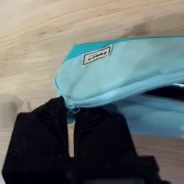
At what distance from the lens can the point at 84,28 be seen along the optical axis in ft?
0.809

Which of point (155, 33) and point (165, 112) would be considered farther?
point (155, 33)

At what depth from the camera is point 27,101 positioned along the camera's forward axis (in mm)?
296

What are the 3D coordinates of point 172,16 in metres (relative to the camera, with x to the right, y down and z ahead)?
(0.086, -0.082, 0.213)

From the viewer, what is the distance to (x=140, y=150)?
247 mm

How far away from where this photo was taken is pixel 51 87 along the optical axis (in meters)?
0.277

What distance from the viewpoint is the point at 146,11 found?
0.220 metres

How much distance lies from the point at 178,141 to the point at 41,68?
0.670 ft

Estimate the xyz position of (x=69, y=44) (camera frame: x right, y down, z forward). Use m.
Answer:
(-0.031, -0.066, 0.257)

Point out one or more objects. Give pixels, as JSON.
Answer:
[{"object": "bag", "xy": [143, 66]}]

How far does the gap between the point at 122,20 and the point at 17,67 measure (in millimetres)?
177

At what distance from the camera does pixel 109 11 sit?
9.18 inches

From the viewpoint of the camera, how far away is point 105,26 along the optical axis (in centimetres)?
23.8

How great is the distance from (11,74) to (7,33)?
0.222 feet

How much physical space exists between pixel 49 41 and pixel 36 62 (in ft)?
0.132

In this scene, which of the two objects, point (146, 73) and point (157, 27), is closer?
point (146, 73)

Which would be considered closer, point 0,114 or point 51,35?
point 51,35

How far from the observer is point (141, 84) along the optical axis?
6.75 inches
